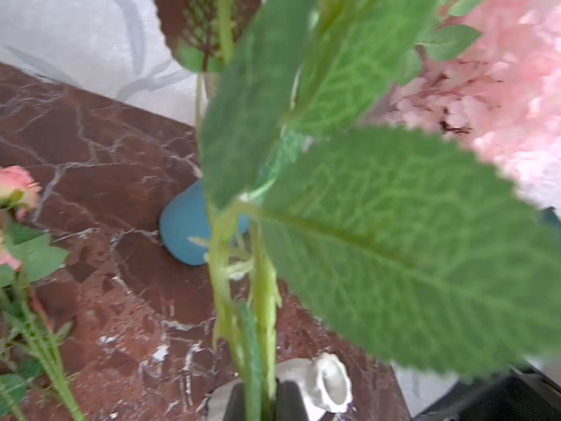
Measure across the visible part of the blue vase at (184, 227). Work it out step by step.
True span ≈ 9.6 cm
Endpoints: (179, 194), (191, 265)
Span in the image = √((191 − 179)² + (265 − 194)²) = 72 px
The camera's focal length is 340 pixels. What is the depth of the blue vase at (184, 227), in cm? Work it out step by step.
Distance from the camera = focal length × true span ÷ span in the image = 340 × 9.6 ÷ 72 = 45.3 cm
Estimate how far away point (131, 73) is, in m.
0.551
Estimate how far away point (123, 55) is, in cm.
52.1
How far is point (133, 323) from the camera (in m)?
0.413
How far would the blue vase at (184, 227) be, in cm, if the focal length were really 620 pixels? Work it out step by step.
Distance from the camera = focal length × true span ÷ span in the image = 620 × 9.6 ÷ 72 = 82.7 cm
